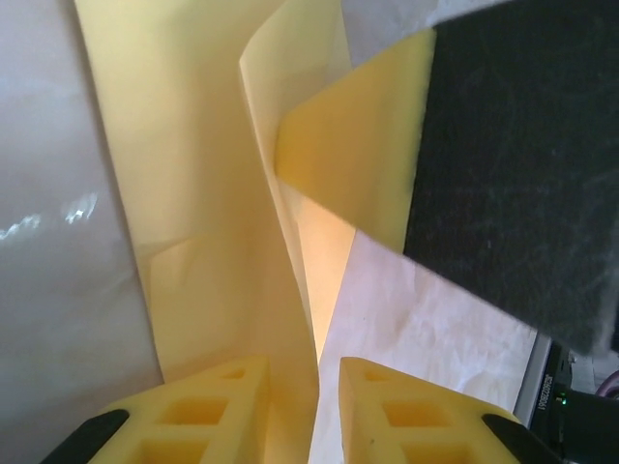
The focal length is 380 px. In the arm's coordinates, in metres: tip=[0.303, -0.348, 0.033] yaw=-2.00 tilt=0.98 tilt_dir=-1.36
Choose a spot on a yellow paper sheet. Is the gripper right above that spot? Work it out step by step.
Yellow paper sheet: at (226, 255)
Where the gripper would land: (269, 364)
Offset right in the image ≈ -0.012 m
Offset up in the image ≈ 0.030 m
Image right, in the arm's axes = (cos(yaw), sin(yaw)) = (cos(-2.00), sin(-2.00)) = (-0.416, -0.909)
Image up, in the arm's axes = (-sin(yaw), cos(yaw)) = (0.909, -0.416)
Move = offset right × image right + offset up × image up = -0.012 × (-0.416, -0.909) + 0.030 × (0.909, -0.416) = (0.032, -0.002) m
New position = tip + move = (0.303, -0.348) + (0.032, -0.002) = (0.335, -0.350) m
Distance to move = √(0.032² + (-0.002)²) = 0.032 m
Lined up (within 0.02 m)? 0.032 ≥ 0.02, so no
